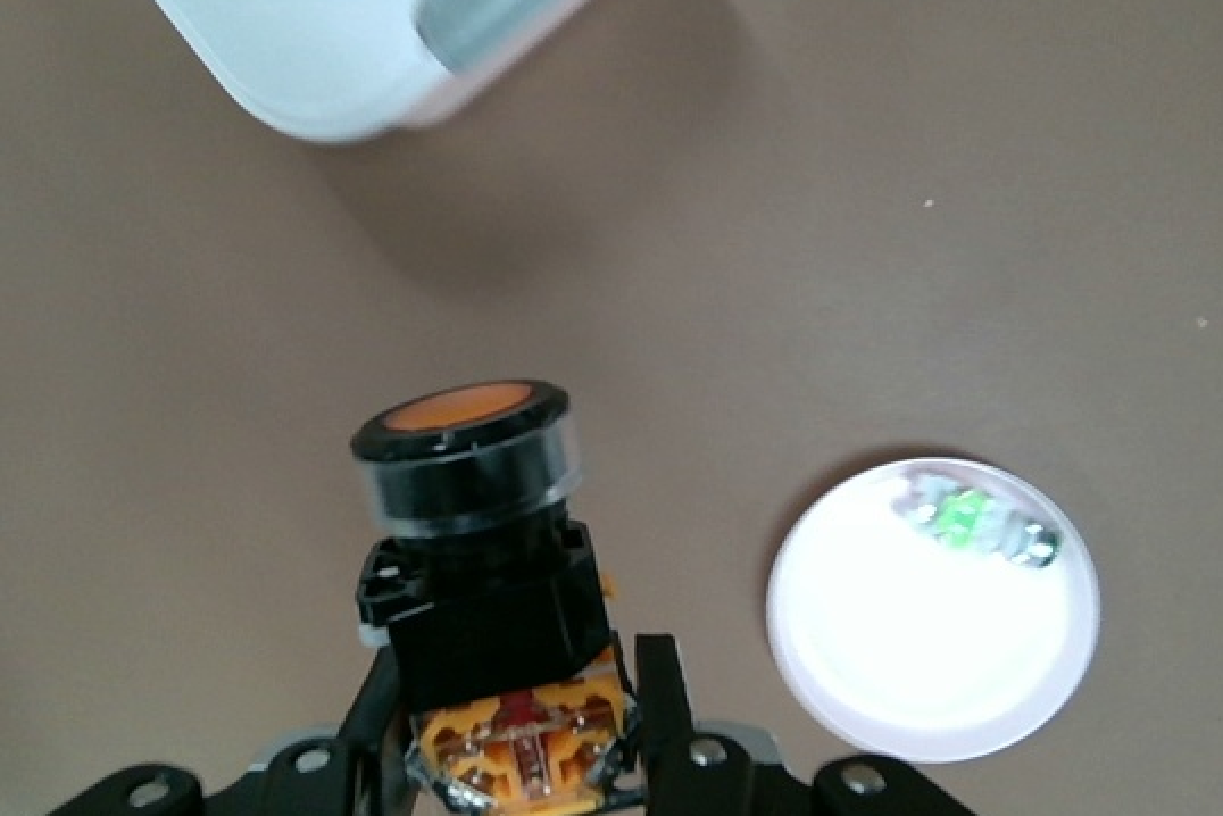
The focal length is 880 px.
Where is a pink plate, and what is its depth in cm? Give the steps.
Location: (935, 642)
Edges: (767, 610), (1099, 610)
Size in the image = 1099 - 767 = 332 px
Actual size ≈ 19.0 cm
Distance = focal length × actual size / size in the image = 880 × 19.0 / 332 = 50.4 cm
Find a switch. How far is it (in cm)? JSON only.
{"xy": [469, 494], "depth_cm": 12.5}
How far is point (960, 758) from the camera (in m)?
0.521
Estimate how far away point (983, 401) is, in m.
0.517
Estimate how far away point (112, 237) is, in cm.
57.9
